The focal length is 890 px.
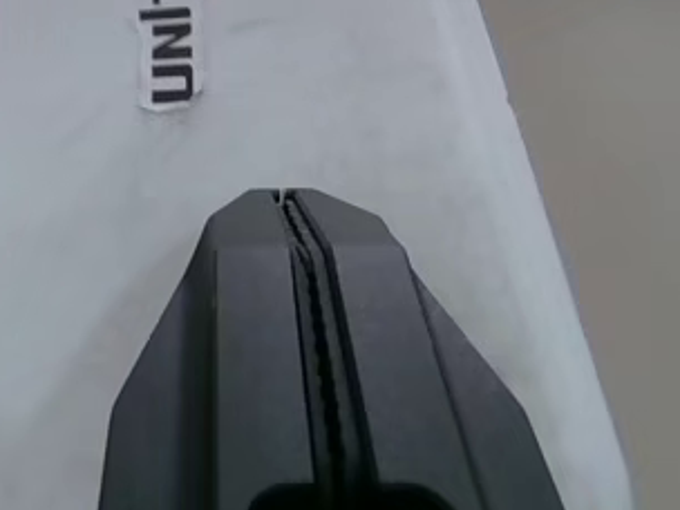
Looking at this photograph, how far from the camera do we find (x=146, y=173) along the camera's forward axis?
114 millimetres

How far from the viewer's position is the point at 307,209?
85mm

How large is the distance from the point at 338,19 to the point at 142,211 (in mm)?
38

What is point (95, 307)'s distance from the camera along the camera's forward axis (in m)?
0.11

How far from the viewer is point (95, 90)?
4.88 inches

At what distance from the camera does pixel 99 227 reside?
112 mm

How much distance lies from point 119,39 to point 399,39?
0.04 meters

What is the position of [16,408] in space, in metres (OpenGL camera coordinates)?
(-0.038, -0.018, -0.102)

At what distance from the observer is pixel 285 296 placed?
71 millimetres

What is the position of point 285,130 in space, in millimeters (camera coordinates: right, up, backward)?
(-7, 16, -114)

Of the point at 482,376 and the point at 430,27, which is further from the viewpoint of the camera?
the point at 430,27

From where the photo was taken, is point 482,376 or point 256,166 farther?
point 256,166

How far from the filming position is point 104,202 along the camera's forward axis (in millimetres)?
114

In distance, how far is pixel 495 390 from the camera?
2.77 inches

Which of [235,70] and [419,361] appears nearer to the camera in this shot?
[419,361]

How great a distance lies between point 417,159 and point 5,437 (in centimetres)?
5.8

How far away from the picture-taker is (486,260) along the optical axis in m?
0.10

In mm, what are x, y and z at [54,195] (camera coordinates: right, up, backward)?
(-39, 8, -117)

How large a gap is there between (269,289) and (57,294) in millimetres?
48

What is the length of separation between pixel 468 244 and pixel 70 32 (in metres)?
0.07
